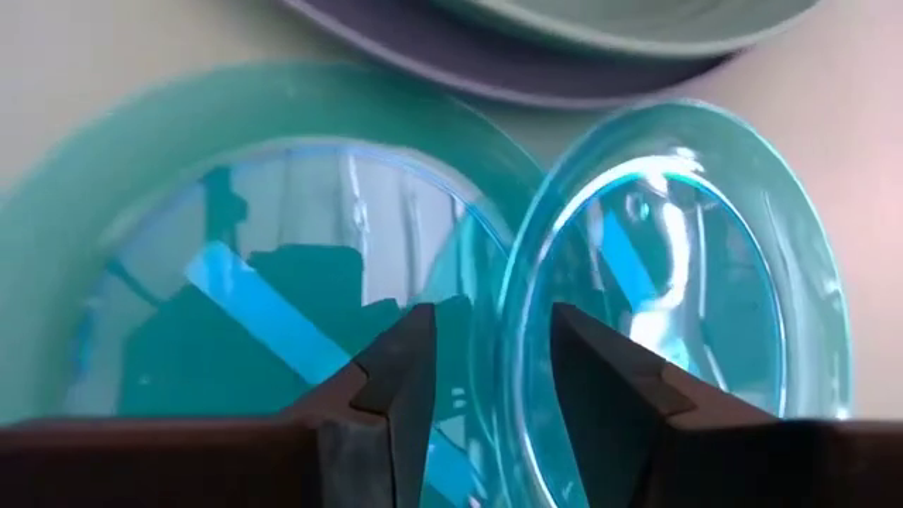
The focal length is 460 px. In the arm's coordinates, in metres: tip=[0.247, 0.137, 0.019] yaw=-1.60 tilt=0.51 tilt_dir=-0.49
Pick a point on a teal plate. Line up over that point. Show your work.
Teal plate: pixel (672, 240)
Spot straight below the gripper: (472, 324)
Gap right in the image ≈ 0.066 m
Gap up in the image ≈ 0.026 m
Image right, in the arm's axes = (cos(yaw), sin(yaw)) = (cos(-1.60), sin(-1.60)) = (-0.029, -1.000)
Image up, in the arm's axes = (-sin(yaw), cos(yaw)) = (1.000, -0.029)
Move = gap right × image right + gap up × image up = 0.066 × (-0.029, -1.000) + 0.026 × (1.000, -0.029) = (0.024, -0.067) m
New position = tip + move = (0.247, 0.137) + (0.024, -0.067) = (0.271, 0.070) m
Distance to move = √(0.024² + (-0.067)²) = 0.071 m
Already lined up (within 0.02 m)? 0.071 ≥ 0.02, so no
